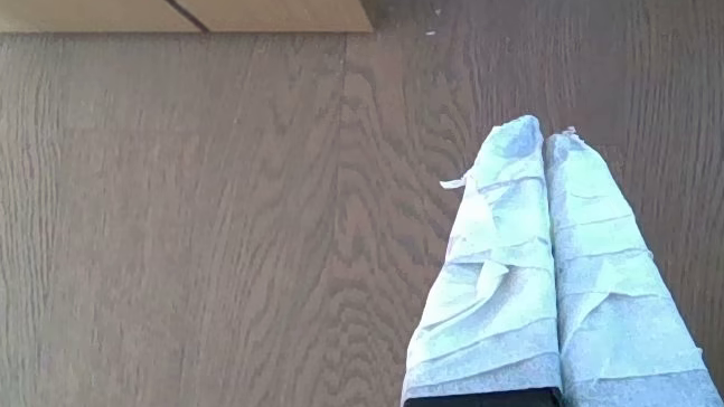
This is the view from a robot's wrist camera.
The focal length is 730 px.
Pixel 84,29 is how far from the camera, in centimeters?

About 70.4 centimeters.

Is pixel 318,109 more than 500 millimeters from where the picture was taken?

Yes.

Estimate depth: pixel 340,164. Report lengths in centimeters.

About 68.6 centimeters.

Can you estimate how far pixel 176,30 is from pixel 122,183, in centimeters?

About 14.9 centimeters.

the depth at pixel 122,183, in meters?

About 0.709 meters.

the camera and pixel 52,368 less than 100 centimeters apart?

Yes.

